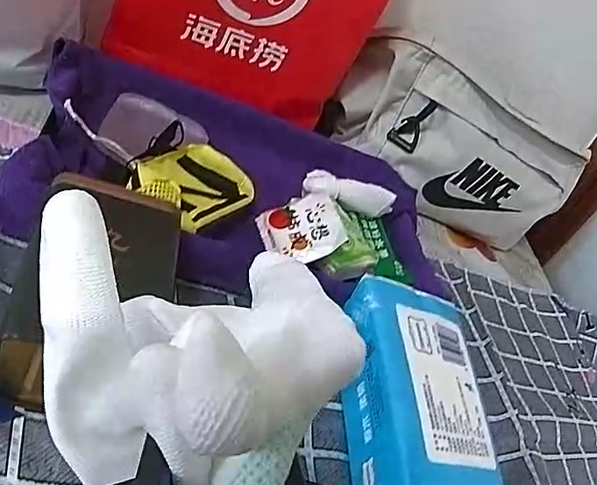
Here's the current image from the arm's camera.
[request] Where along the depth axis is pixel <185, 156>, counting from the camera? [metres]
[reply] Around 0.417 m.
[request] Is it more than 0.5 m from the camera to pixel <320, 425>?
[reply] no
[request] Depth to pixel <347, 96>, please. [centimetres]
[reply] Somewhere near 54.9 cm.
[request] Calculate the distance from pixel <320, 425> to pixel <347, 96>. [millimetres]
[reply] About 351 mm.
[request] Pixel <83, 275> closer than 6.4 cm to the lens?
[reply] no
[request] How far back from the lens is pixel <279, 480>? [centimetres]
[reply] 9.5 cm.
